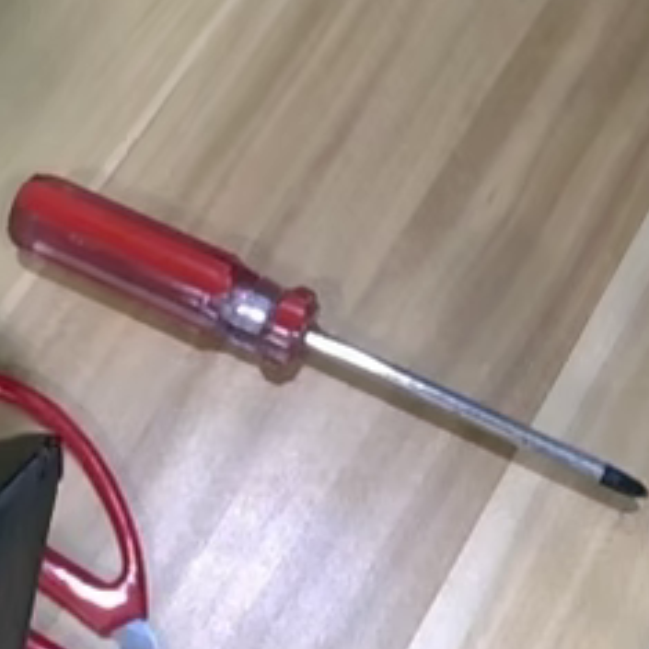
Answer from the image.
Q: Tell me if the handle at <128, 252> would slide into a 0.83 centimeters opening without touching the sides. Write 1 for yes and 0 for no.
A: 0
